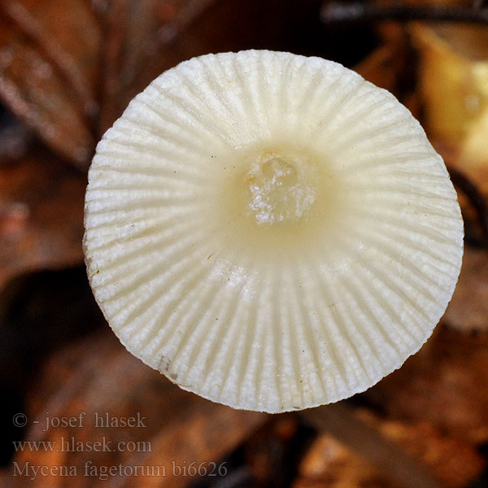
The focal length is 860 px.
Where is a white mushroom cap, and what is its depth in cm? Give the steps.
Pixel: (269, 229)
Edge pixels: (90, 171), (451, 291)
Size in the image = √((451 - 90)² + (291 - 171)²) = 380 px
True size ≈ 1.5 cm
Distance from the camera = focal length · true size / size in the image = 860 · 1.5 / 380 = 3.4 cm
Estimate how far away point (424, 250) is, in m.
0.034
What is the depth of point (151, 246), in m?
0.034
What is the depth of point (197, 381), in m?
0.034
